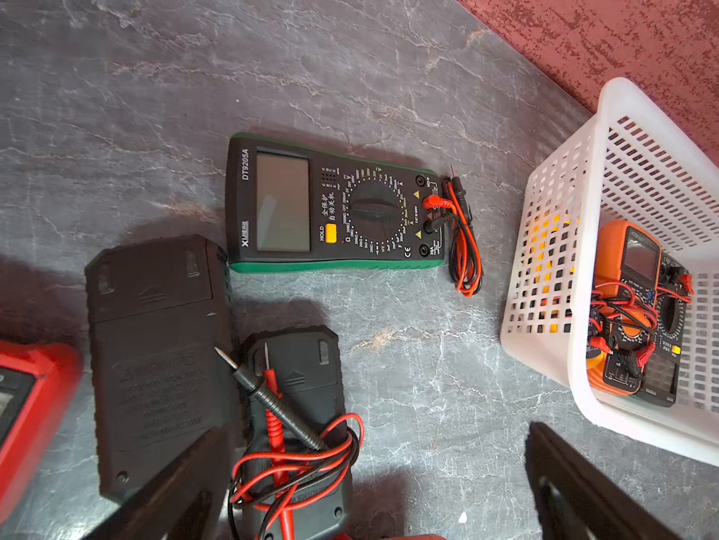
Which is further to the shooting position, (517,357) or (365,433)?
(517,357)

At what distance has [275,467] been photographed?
0.560ft

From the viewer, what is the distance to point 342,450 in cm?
18.4

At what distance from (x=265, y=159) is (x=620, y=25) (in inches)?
16.59

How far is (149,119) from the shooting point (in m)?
0.209

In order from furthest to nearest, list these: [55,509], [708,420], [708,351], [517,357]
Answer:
1. [708,351]
2. [708,420]
3. [517,357]
4. [55,509]

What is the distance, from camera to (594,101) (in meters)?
0.416

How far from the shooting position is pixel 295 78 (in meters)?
0.248

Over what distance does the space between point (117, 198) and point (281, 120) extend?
0.397 feet

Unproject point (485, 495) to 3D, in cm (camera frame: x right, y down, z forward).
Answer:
(11.8, 19.6, 27.6)

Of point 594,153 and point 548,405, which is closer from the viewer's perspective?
point 594,153

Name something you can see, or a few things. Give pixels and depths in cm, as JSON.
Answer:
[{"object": "stacked meters", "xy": [630, 317], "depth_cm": 29.5}, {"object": "green meter", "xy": [330, 206], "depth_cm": 21.9}, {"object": "coiled leads", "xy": [462, 243], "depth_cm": 26.6}, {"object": "table", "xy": [414, 70], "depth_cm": 29.4}]

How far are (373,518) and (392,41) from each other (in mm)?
389

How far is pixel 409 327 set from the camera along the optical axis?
0.263 meters

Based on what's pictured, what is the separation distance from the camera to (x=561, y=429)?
320mm

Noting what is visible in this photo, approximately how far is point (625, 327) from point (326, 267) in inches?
12.71

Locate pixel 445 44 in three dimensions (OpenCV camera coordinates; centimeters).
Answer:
(9.0, -22.1, 31.1)

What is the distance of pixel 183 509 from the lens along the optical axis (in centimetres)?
7.7
